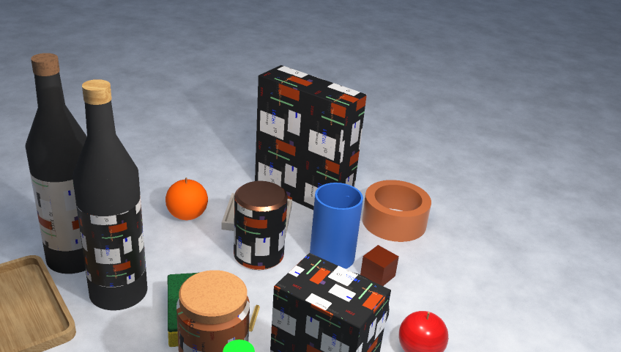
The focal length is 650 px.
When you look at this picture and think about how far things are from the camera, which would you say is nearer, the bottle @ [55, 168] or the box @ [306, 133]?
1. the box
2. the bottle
2.
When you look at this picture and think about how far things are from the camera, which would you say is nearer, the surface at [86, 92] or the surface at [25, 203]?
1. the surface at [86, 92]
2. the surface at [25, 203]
1.
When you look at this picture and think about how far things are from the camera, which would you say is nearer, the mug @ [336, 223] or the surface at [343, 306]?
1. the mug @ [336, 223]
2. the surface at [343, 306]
2.
